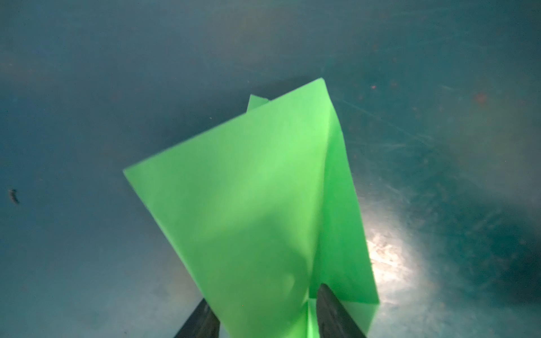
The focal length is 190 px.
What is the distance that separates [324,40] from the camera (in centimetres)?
10.3

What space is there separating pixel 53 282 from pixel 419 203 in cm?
25.3

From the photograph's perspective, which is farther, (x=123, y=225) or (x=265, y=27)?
(x=123, y=225)

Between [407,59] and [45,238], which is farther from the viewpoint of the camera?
[45,238]

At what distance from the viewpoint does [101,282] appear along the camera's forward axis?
0.134m

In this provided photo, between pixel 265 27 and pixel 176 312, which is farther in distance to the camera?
pixel 176 312

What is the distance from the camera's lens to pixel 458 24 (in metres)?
0.096

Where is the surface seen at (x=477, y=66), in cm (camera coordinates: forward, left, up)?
(9.7, -10.8, 5.5)

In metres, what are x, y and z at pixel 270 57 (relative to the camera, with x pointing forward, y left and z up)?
(0.107, -0.002, 0.065)

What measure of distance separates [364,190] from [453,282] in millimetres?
72

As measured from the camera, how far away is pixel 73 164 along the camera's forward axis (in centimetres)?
12.7

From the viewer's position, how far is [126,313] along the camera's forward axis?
13.5 cm

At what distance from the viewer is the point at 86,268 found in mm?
134

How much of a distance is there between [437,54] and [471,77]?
20 mm

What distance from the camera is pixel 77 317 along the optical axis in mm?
140

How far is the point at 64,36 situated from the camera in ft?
0.390

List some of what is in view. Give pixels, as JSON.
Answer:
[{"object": "paper plane", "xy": [249, 190]}]

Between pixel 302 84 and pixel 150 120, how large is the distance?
0.095m
